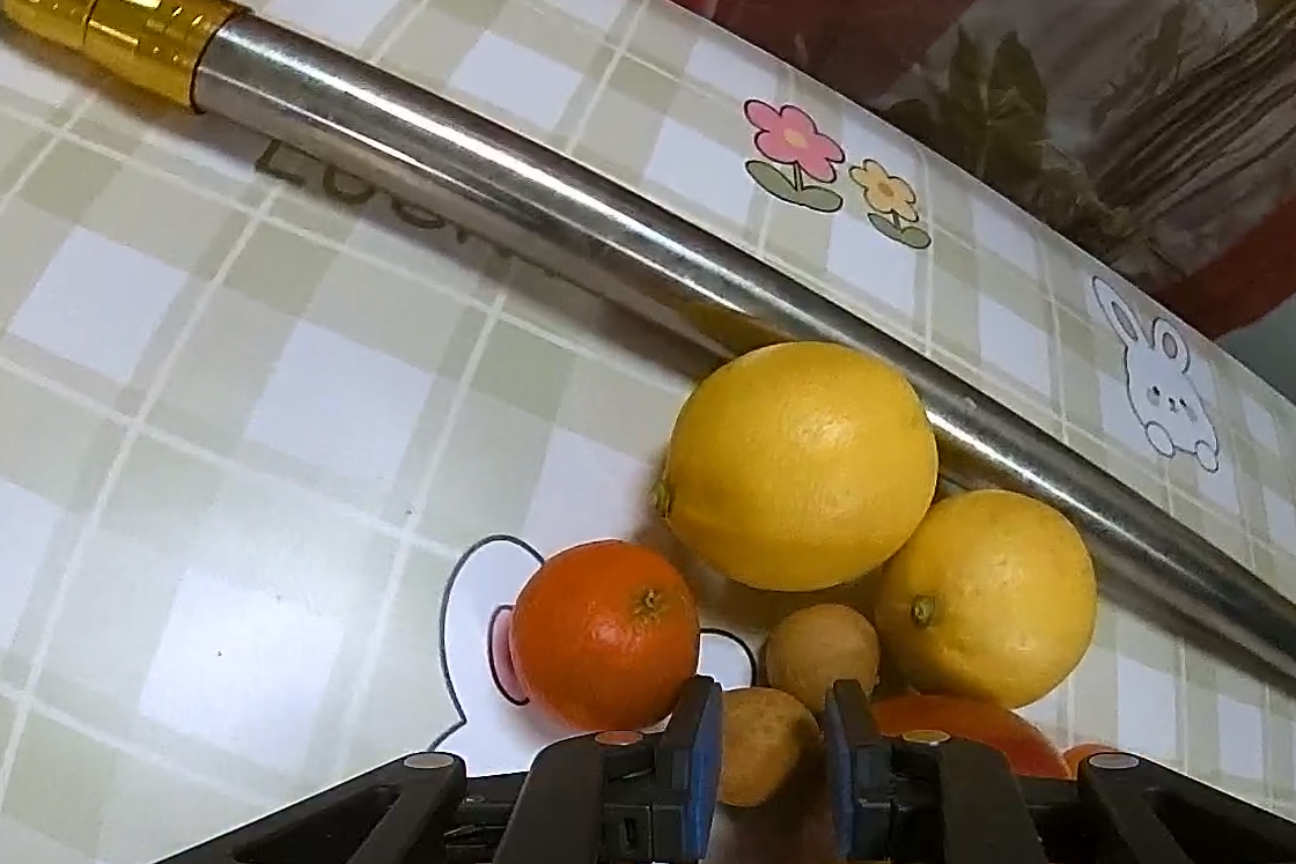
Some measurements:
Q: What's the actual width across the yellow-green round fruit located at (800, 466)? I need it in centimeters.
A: 5.7cm
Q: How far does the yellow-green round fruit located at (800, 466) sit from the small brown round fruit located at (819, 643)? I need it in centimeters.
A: 4.2cm
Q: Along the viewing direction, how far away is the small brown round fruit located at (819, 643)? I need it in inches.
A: 7.5in
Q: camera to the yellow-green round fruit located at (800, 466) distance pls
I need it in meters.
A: 0.174m
